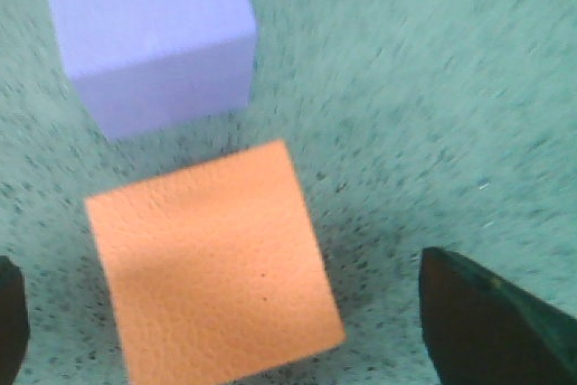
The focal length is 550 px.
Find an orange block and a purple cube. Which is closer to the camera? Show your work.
Orange block: pixel (223, 299), depth ≈ 15.3 cm
Purple cube: pixel (153, 16), depth ≈ 17.8 cm
Comparison: 15.3 < 17.8
Closer: orange block
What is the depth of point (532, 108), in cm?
23.3
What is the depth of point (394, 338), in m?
0.208
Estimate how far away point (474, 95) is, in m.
0.235
